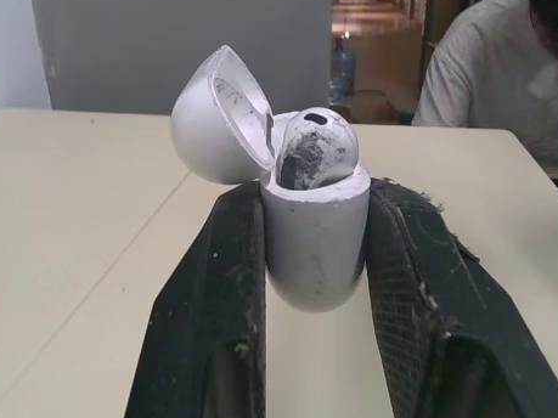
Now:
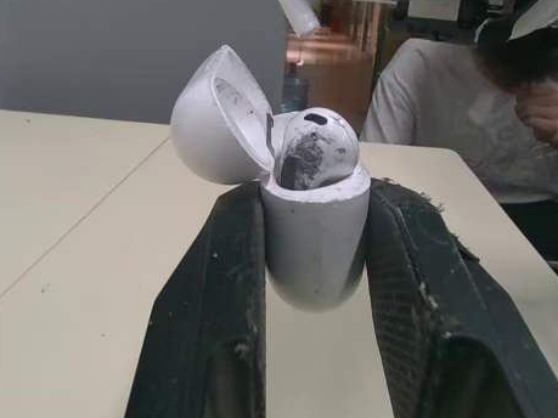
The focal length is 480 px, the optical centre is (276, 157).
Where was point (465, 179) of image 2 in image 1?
[524, 161]
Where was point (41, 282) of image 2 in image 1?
[120, 283]
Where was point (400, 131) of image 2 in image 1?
[456, 109]
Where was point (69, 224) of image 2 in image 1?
[140, 225]
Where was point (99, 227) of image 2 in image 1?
[167, 227]
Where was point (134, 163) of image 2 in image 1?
hidden
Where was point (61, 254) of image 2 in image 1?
[135, 255]
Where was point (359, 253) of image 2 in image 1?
on the gripper
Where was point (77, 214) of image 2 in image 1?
[145, 215]
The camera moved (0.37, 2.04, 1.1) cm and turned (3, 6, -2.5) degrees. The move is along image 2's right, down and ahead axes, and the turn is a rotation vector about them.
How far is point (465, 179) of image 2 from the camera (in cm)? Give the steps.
In image 1: (524, 161)
Lens distortion: small
Without the rotation = (524, 161) rotated by (-3, -6, 2.5) degrees = (463, 195)
Shift in y = 195 - 179 = 16 px
Pixels from centre = 195 - 157 = 38 px
Depth = (focal length * move down - pixels from centre * move ahead) / shift = (480 * 2.04 - 38 * 1.1) / 16 = (979.2 - 41.8) / 16 = 937.4 / 16 = 58.6 cm
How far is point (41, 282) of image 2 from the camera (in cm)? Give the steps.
In image 1: (120, 283)
Lens distortion: small
Without the rotation = (120, 283) rotated by (-3, -6, 2.5) degrees = (53, 308)
Shift in y = 308 - 282 = 26 px
Pixels from centre = 308 - 157 = 151 px
Depth = (focal length * move down - pixels from centre * move ahead) / shift = (480 * 2.04 - 151 * 1.1) / 26 = (979.2 - 166.1) / 26 = 813.1 / 26 = 31.3 cm
